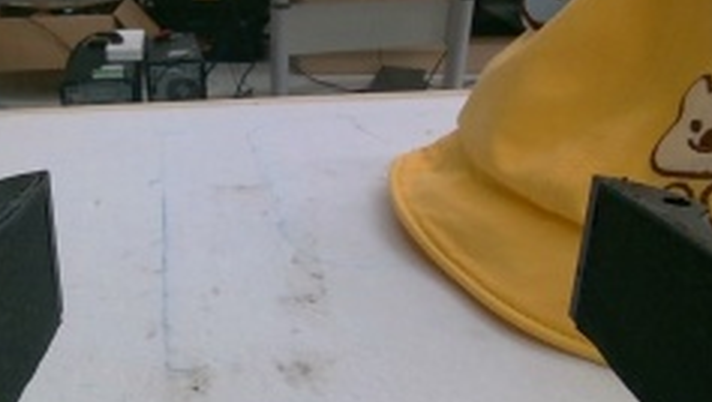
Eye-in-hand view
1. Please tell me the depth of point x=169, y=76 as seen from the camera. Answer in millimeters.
1638
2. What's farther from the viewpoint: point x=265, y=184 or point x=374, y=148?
point x=374, y=148
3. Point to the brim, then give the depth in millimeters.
x=473, y=253, 268 millimetres
